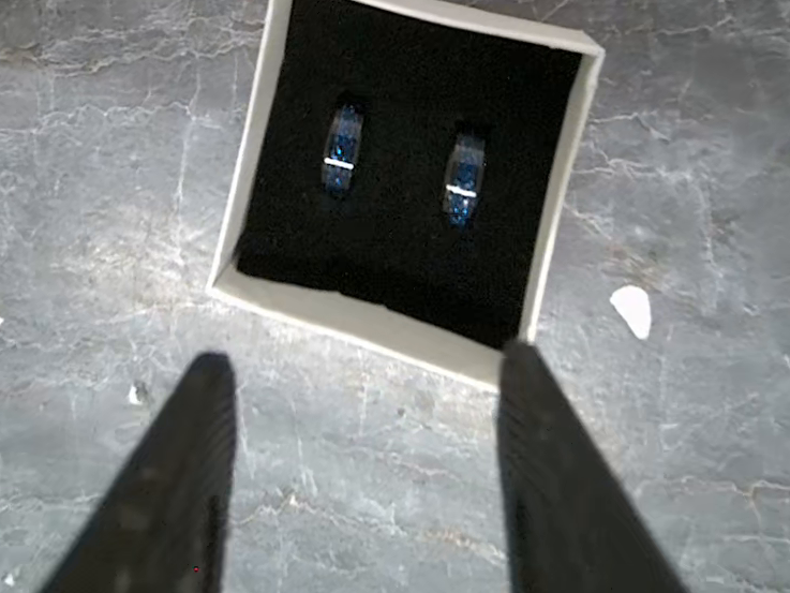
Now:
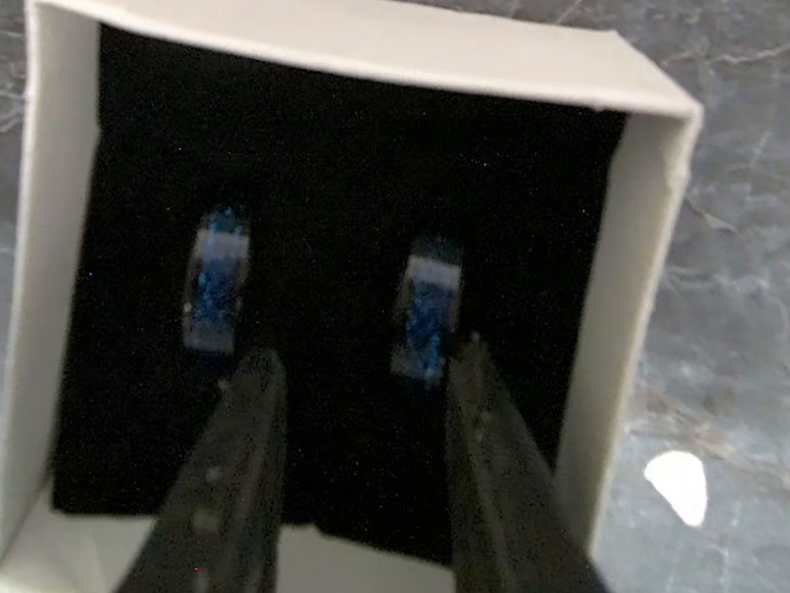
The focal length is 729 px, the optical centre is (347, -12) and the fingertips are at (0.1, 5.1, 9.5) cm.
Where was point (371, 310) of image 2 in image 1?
[429, 172]
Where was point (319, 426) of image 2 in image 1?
[398, 240]
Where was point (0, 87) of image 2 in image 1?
[225, 25]
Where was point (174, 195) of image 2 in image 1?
[327, 92]
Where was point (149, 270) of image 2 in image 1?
[309, 137]
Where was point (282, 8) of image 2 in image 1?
out of view
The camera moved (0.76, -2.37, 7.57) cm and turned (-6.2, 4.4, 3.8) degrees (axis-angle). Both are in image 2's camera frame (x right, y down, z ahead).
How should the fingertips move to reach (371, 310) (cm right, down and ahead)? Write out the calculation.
In image 1: (429, 172)
Lens distortion: small
Without the rotation = (429, 172) rotated by (6.2, -4.4, -3.8) degrees = (381, 85)
Shift in y = 85 - 310 = -225 px
Pixels from centre = 85 - (-12) = 97 px
Depth = (focal length · move down - pixels from centre · move ahead) / shift = (729 · (-2.37) - 97 · 7.57) / (-225) = (-1727.73 - 734.29) / (-225) = -2462.02 / (-225) = 10.9 cm
Right of the camera ≈ 0.4 cm
Down from the camera ≈ 4.5 cm
Offset = (right, down, depth) - fingertips = (0.4, 4.5, 10.9) - (0.1, 5.1, 9.5) = (0.3, -0.6, 1.4) cm
Would the fingertips close on that exact spot? maybe
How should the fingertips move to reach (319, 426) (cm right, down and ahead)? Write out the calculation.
In image 1: (398, 240)
Lens distortion: small
Without the rotation = (398, 240) rotated by (6.2, -4.4, -3.8) degrees = (355, 152)
Shift in y = 152 - 426 = -274 px
Pixels from centre = 152 - (-12) = 164 px
Depth = (focal length · move down - pixels from centre · move ahead) / shift = (729 · (-2.37) - 164 · 7.57) / (-274) = (-1727.73 - 1241.48) / (-274) = -2969.21 / (-274) = 10.8 cm
Right of the camera ≈ -0.4 cm
Down from the camera ≈ 6.1 cm
Offset = (right, down, depth) - fingertips = (-0.4, 6.1, 10.8) - (0.1, 5.1, 9.5) = (-0.5, 1.0, 1.3) cm
Would the fingertips close on that exact spot? maybe
